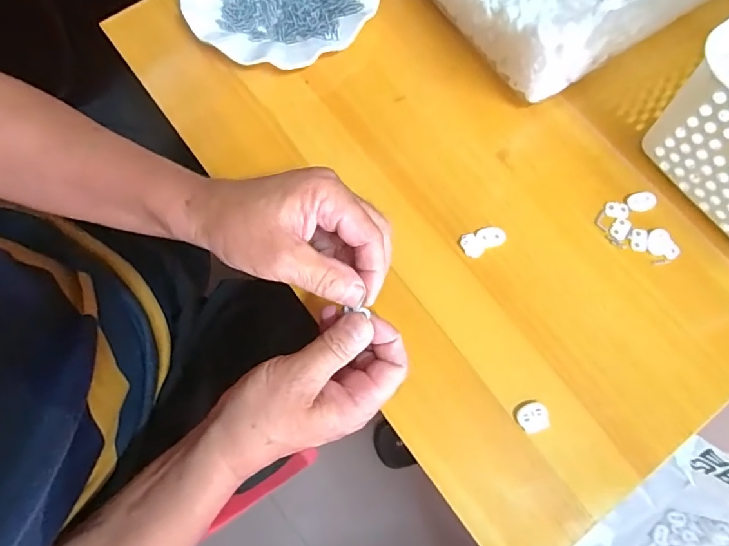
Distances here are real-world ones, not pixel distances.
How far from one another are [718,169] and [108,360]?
0.467 m

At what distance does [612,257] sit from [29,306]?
433mm

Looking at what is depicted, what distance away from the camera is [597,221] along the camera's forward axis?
394mm

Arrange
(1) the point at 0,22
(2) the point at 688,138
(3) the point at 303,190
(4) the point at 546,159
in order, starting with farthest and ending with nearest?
(1) the point at 0,22, (4) the point at 546,159, (2) the point at 688,138, (3) the point at 303,190

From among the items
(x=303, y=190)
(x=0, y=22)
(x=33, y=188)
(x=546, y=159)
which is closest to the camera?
(x=303, y=190)

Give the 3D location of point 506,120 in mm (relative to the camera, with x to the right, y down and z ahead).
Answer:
(129, -138, 426)

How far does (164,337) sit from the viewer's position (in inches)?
16.63

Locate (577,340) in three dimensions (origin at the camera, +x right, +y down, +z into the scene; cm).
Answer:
(16.6, 5.2, 36.6)

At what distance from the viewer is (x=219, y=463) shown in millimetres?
271

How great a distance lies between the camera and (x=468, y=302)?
37.5cm

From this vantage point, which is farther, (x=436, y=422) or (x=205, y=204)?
(x=436, y=422)

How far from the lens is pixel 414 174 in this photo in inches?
16.07

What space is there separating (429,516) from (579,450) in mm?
499

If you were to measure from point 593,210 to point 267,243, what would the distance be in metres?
0.283

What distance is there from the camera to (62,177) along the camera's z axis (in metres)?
0.295

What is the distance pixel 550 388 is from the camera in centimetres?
35.5

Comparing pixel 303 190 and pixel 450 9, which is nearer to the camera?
pixel 303 190

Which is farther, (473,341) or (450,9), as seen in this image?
(450,9)

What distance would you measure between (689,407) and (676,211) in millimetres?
158

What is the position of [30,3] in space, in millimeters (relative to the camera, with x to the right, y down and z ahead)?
(-478, -387, 675)

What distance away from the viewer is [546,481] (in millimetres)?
337

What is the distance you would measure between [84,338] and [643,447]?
0.403 metres

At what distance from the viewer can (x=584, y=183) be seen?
0.403 metres
